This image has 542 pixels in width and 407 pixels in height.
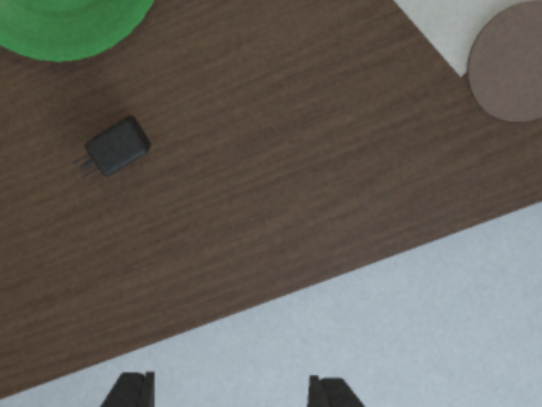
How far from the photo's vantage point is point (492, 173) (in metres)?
0.46

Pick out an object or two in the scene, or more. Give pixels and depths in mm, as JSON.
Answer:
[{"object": "charger", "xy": [116, 148], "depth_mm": 382}, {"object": "coaster", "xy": [527, 61], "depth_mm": 437}]

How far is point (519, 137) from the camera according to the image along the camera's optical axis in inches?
18.02

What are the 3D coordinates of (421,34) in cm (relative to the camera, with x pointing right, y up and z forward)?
(11.1, 12.8, 42.5)

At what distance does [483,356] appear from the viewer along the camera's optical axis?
133.5cm

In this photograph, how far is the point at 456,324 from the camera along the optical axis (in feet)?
4.27

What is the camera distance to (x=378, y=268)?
1.24 metres

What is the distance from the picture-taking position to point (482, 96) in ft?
1.44

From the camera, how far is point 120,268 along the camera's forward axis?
1.459 feet

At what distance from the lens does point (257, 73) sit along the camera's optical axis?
41.6 centimetres
